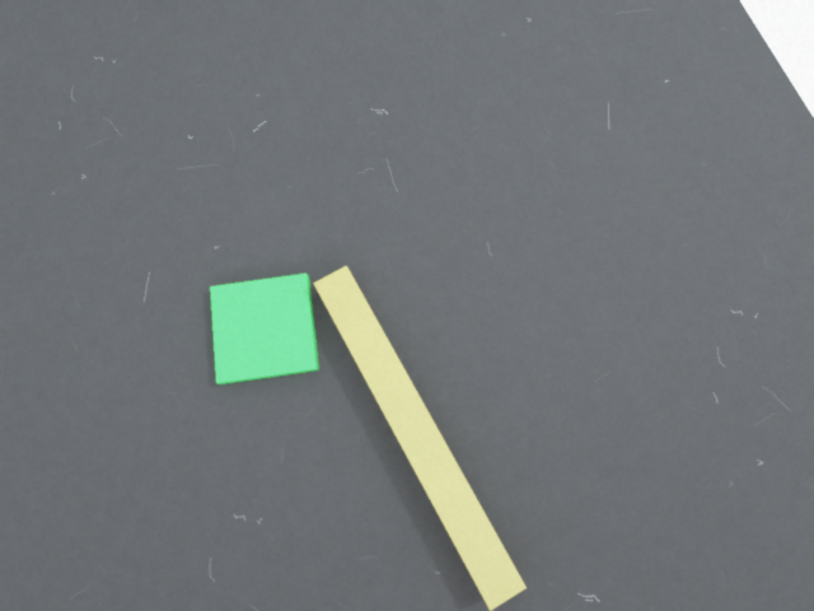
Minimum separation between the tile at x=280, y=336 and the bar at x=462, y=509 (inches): 0.2
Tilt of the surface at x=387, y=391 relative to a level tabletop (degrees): 0
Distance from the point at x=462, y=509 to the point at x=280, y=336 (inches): 5.2
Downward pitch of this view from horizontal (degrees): 78
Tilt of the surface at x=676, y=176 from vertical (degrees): 90
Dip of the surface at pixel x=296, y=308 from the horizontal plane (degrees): 0
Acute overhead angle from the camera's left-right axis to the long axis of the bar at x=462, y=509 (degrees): 61
